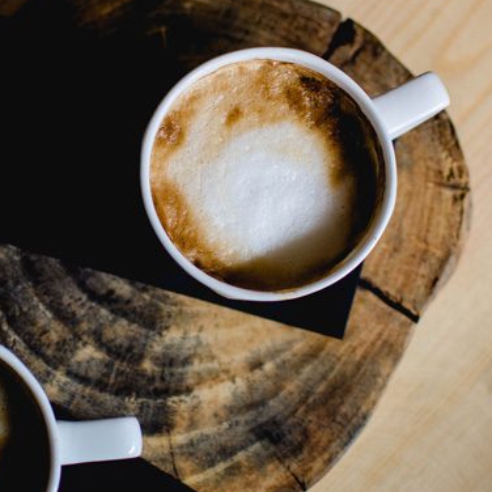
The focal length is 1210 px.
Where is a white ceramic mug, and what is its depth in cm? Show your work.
Position in the image: (376, 113)
Opposite edges: (156, 233), (444, 89)
Size in pixels = sqrt((444 - 156)^2 + (233 - 89)^2) = 322 px
True size ≈ 11.0 cm
Depth = focal length * true size / size in pixels = 1210 * 11.0 / 322 = 41.3 cm
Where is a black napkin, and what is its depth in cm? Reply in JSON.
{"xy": [71, 157], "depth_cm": 43.7}
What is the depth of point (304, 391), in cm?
45.0
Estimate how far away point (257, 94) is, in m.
0.43
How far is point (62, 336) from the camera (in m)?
0.44
